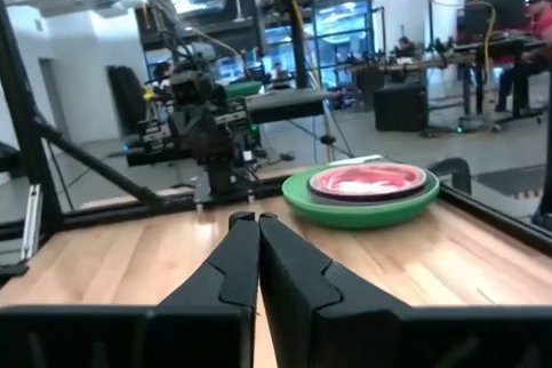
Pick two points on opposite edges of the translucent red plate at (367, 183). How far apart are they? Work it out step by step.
True span ≈ 17.8 cm
Edge pixels: (309, 186), (425, 179)
Span in the image = √((425 − 309)² + (186 − 179)²) = 116 px
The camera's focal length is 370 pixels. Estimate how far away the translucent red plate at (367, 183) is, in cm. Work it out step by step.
Distance from the camera = focal length × true span ÷ span in the image = 370 × 17.8 ÷ 116 = 56.8 cm
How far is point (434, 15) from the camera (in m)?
4.93
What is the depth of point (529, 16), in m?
3.84
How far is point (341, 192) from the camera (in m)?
0.56
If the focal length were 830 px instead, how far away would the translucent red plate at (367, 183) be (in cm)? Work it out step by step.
Distance from the camera = focal length × true span ÷ span in the image = 830 × 17.8 ÷ 116 = 127.4 cm
